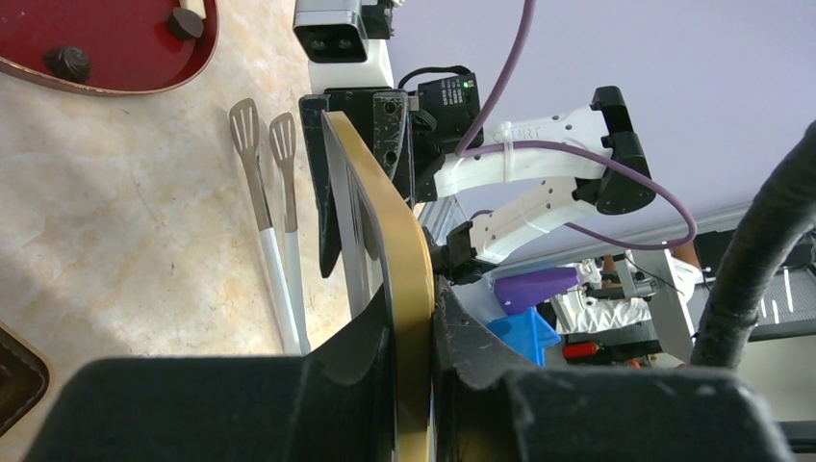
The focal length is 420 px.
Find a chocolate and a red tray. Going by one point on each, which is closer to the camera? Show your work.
Chocolate: pixel (66, 60), depth ~ 31.7 cm
Red tray: pixel (145, 63), depth ~ 39.2 cm
Depths: 31.7 < 39.2
Closer to the camera: chocolate
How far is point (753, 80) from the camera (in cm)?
71.5
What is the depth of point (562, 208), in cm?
51.0
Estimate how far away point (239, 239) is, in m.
0.437
